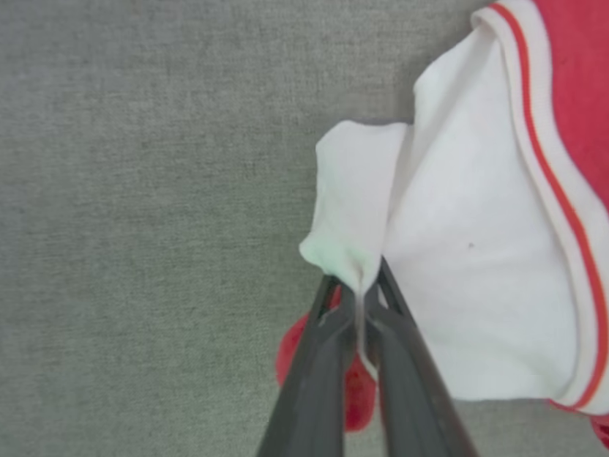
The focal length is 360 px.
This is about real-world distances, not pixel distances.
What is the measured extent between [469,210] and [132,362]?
13.8cm

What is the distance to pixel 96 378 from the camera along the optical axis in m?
0.146

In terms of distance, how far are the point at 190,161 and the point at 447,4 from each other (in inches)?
4.41

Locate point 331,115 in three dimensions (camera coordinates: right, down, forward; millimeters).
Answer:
(10, -42, 130)

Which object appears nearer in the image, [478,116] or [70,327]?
[478,116]

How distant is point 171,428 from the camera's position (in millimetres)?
151

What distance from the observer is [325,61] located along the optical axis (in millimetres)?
128

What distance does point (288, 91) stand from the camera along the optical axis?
0.130 m

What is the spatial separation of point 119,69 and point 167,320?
0.295ft

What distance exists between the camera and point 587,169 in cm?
13.0

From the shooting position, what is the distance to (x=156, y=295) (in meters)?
0.140

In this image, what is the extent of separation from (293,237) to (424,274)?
50 mm

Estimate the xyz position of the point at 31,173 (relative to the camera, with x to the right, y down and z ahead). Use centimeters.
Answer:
(-9.3, -1.9, 13.4)

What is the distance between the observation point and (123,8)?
12.8 centimetres

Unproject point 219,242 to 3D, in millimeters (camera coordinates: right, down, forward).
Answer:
(-30, 5, 137)

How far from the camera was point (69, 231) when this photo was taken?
0.449 feet

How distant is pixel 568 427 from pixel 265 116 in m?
0.194

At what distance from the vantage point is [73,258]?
5.45 inches

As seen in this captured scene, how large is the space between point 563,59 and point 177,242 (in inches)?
6.39

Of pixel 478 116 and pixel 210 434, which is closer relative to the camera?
pixel 478 116
